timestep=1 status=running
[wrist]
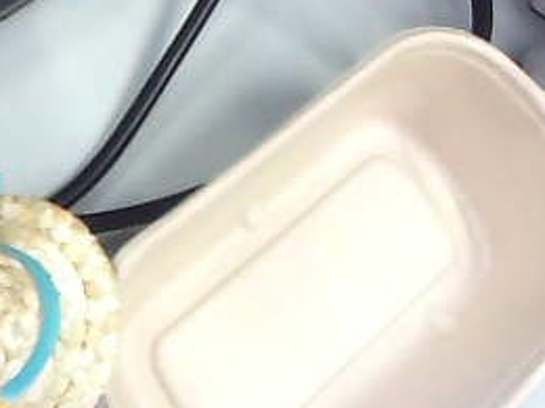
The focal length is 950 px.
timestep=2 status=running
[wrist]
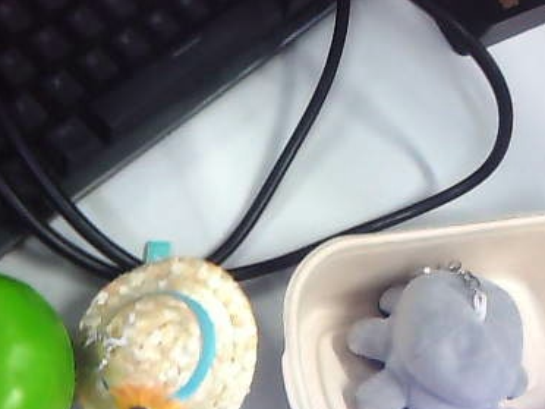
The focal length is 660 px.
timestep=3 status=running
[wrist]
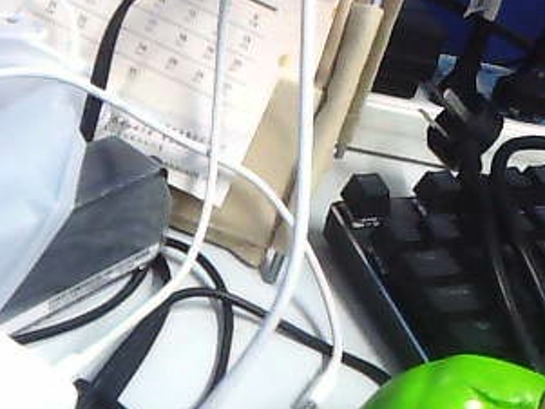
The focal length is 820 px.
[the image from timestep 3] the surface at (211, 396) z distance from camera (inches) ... 10.8
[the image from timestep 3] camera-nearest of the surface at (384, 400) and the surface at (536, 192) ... surface at (384, 400)
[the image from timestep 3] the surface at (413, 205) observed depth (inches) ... 14.9
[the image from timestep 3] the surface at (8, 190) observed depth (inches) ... 10.8
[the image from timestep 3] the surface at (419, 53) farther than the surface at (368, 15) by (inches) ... 4.4
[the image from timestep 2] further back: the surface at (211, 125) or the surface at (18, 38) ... surface at (211, 125)
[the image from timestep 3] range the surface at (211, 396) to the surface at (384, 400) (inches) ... 2.9
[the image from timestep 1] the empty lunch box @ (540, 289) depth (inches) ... 14.8
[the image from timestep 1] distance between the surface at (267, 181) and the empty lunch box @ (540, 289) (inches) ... 4.9
